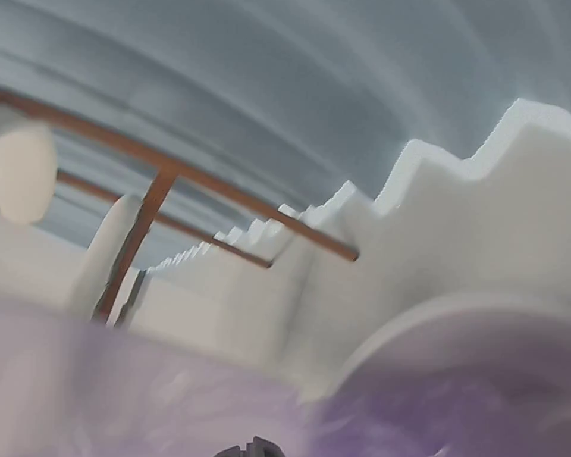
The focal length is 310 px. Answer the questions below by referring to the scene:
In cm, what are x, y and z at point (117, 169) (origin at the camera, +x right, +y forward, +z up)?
(-49.1, 84.5, 19.2)

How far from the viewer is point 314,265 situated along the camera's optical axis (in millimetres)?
708

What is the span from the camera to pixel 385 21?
33.7cm

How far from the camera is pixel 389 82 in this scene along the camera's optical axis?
1.308 feet

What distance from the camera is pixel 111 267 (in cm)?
36.2

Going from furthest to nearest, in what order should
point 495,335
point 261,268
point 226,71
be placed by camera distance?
point 261,268
point 226,71
point 495,335

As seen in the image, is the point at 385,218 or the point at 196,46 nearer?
the point at 196,46

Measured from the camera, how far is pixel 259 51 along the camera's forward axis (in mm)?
434

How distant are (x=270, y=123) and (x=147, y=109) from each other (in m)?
0.280

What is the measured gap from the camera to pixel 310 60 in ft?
1.484

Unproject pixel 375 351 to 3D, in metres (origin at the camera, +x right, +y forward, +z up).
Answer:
(0.060, 0.187, -0.077)

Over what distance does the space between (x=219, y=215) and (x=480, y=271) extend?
859 mm

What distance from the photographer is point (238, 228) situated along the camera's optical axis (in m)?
1.123

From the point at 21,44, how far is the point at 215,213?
760 millimetres

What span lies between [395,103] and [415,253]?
0.763ft

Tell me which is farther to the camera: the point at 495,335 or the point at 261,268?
the point at 261,268

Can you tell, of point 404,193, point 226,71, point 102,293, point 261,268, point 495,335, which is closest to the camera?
point 495,335

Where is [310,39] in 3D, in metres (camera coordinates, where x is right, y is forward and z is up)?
(0.040, 0.430, 0.276)

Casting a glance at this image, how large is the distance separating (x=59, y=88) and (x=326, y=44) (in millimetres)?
545

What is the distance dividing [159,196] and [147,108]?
0.766ft

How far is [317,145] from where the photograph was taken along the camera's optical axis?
1.670ft

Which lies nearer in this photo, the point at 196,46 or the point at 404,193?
the point at 196,46

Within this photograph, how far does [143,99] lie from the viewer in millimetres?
555
